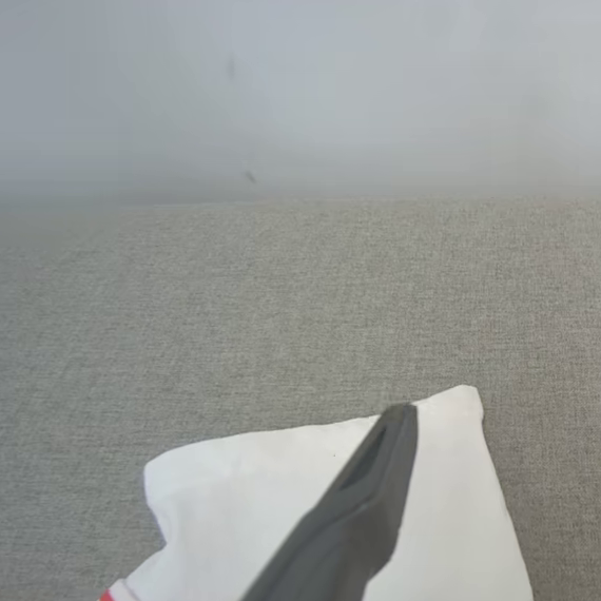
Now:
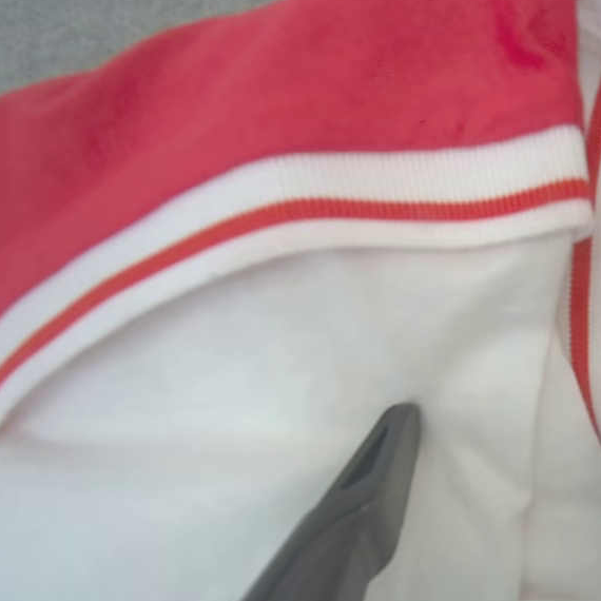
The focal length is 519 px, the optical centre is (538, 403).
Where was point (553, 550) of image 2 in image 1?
out of view
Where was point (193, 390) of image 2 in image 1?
out of view
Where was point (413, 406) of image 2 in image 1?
moved
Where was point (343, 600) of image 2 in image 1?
on the gripper
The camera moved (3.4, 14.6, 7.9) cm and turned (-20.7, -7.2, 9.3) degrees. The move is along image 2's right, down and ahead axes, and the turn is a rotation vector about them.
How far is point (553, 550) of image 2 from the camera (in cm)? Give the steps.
Same point in image 1: out of view, so can't triangulate
Depth ≈ 9.8 cm
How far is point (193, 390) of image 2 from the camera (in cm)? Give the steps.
Same point in image 1: out of view, so can't triangulate
Depth ≈ 10.1 cm
